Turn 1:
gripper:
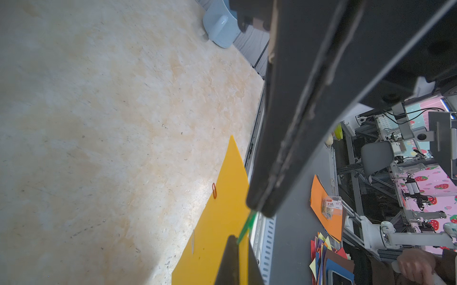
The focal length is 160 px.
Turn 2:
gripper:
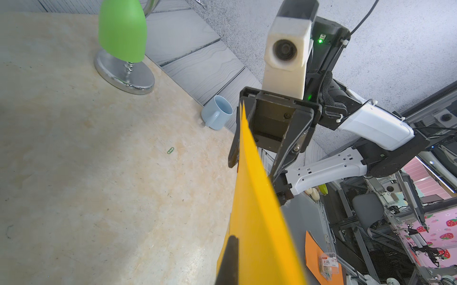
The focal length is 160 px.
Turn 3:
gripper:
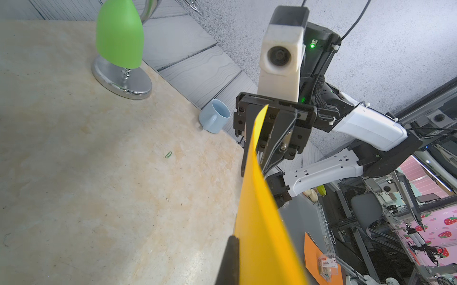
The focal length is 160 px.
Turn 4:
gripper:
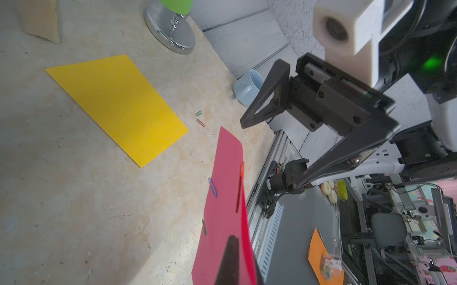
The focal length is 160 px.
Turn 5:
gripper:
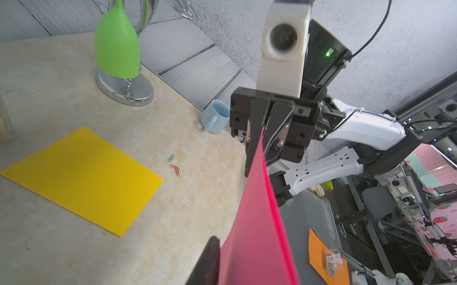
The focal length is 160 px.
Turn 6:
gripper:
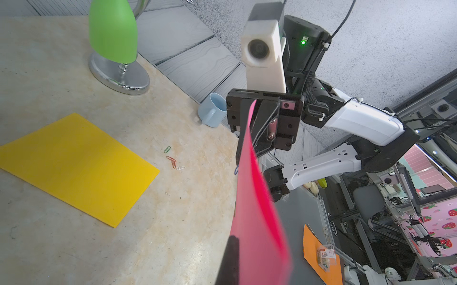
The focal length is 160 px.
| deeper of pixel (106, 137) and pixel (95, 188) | pixel (106, 137) |
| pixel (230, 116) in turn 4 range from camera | 0.54m |
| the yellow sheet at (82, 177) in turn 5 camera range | 0.31m |
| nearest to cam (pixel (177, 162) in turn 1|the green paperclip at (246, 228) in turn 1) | the green paperclip at (246, 228) in turn 1 |
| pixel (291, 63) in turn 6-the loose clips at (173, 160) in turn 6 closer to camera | pixel (291, 63) in turn 6 |
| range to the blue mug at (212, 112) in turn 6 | 0.57m |
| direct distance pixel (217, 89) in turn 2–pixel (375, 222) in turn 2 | 1.86m |
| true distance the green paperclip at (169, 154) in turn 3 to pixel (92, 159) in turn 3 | 0.16m |
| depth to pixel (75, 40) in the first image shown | 0.24m |
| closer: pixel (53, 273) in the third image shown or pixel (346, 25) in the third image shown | pixel (53, 273) in the third image shown |
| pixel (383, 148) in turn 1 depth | 1.52m |
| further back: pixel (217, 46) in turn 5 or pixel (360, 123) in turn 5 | pixel (217, 46) in turn 5 |
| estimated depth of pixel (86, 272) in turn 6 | 0.24m |
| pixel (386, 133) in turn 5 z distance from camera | 0.33m |
